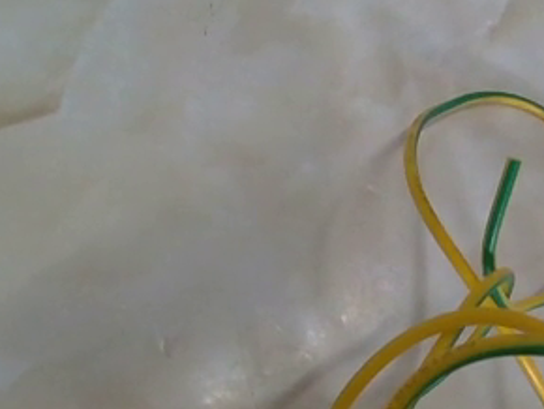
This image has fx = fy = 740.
the spot at 411,2 farther than the spot at 222,244 by	2 cm
distance camera to the marbled table @ 60,162	11 cm
true distance the marbled table @ 60,162 to the spot at 175,242	2 cm
straight-line distance the spot at 456,340 to the spot at 336,81	5 cm
the spot at 62,376 → the spot at 411,2 length	9 cm
true distance the spot at 152,94 to the spot at 222,244	3 cm
